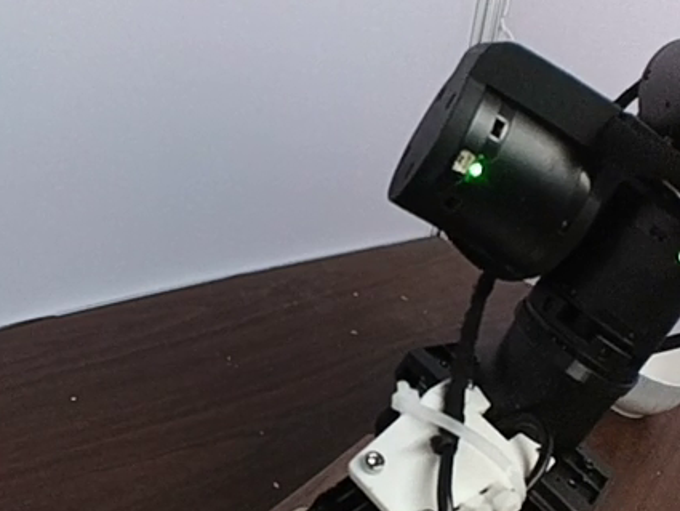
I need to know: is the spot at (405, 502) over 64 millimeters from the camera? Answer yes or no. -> Yes
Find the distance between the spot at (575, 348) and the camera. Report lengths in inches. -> Roughly 7.1 inches from the viewpoint.
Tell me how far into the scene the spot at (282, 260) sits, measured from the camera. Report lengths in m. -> It's 0.708 meters away.
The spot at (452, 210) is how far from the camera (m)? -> About 0.170 meters.
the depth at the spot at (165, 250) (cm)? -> Close to 58.1 centimeters.
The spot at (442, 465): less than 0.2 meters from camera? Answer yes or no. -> Yes
